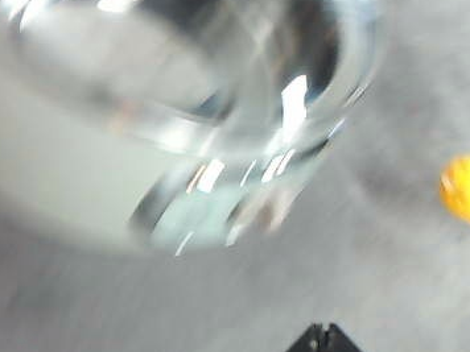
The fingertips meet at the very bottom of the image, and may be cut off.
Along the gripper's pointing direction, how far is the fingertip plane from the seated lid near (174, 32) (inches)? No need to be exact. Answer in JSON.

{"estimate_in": 14}

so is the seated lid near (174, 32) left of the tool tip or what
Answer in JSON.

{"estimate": true}

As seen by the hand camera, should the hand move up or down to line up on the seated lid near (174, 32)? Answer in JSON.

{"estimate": "up"}

